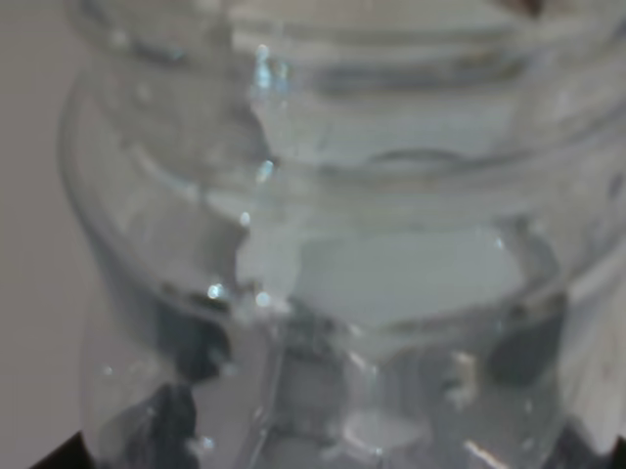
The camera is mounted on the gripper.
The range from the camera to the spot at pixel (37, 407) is 23.4 cm.
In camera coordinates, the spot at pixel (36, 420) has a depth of 23.3 cm.
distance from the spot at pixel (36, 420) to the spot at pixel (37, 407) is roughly 0.5 cm
